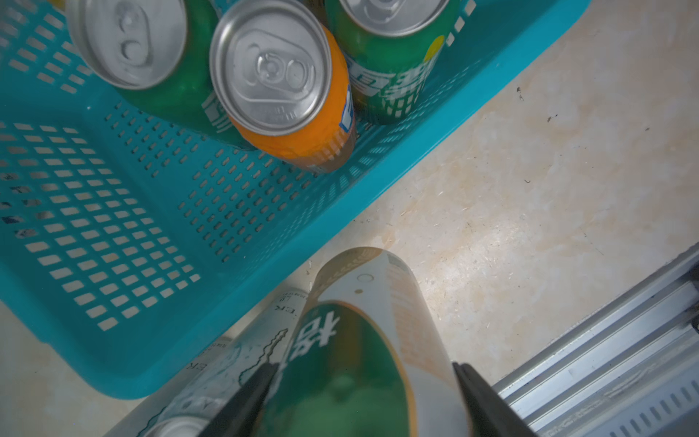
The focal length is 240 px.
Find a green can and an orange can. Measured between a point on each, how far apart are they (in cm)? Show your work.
Green can: pixel (142, 41), depth ≈ 10.9 cm
Orange can: pixel (280, 78), depth ≈ 10.8 cm
Offset in the image plane ≈ 6.4 cm
Depth offset = 10.9 - 10.8 = 0.1 cm
Distance = √(offset in the image plane² + depth offset²) = √(6.4² + 0.1²) = 6.4 cm
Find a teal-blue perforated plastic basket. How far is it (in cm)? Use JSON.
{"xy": [156, 226], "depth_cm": 22.3}
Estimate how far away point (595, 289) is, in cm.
23.3
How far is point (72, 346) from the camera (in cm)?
14.5
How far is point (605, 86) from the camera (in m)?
0.208
